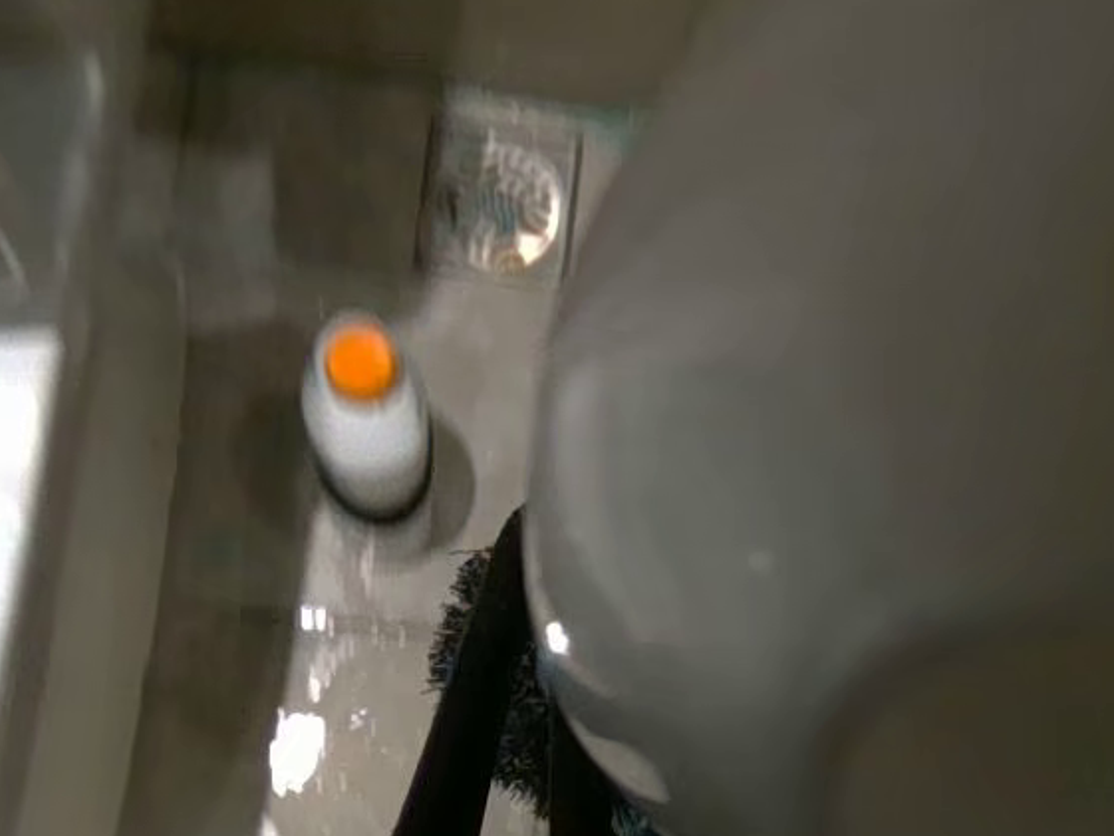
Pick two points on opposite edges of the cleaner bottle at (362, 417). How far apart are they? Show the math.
Actual size ≈ 5.7 cm
Edges: (306, 435), (423, 399)
Apparent size = √((423 − 306)² + (435 − 399)²) = 122 px
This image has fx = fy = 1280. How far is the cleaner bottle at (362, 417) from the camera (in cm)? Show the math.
Distance from the camera = focal length × actual size ÷ apparent size = 1280 × 5.7 ÷ 122 = 59.8 cm
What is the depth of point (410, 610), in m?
0.817
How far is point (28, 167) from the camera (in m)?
0.388
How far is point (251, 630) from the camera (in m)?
0.804
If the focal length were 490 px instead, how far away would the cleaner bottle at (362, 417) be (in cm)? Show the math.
Distance from the camera = focal length × actual size ÷ apparent size = 490 × 5.7 ÷ 122 = 22.9 cm
